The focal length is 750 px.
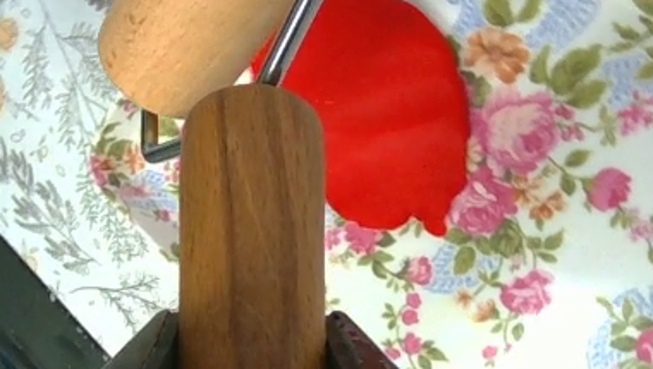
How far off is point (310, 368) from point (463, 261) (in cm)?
19.8

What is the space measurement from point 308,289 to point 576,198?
19.0 cm

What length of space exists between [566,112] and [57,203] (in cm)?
27.1

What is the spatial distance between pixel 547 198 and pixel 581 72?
0.157 ft

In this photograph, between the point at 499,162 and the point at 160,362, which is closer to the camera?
the point at 160,362

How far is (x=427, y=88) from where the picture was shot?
30.8 cm

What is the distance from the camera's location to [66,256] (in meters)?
0.407

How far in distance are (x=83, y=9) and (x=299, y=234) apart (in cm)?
31.2

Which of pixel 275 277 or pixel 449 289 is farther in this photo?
pixel 449 289

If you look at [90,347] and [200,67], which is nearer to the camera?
[200,67]

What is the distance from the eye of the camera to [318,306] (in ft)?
0.415

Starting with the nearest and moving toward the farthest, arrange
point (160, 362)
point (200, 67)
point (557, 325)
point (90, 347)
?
point (160, 362) < point (200, 67) < point (557, 325) < point (90, 347)

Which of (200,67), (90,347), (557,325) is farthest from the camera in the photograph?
(90,347)

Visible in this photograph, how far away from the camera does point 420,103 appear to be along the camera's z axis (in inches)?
12.20

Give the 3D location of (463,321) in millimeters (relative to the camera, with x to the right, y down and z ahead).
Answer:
(55, 57, 309)

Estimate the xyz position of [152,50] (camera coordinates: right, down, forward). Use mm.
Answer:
(-45, -34, 190)

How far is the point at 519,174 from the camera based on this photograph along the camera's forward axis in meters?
0.297

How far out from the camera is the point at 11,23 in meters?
0.418

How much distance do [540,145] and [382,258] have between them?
7.9 centimetres

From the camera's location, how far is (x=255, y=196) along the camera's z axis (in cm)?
12.8

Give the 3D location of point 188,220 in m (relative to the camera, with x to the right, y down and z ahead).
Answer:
(-0.025, 0.007, 0.131)

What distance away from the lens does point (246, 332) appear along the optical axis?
0.116 meters

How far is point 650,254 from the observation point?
279mm
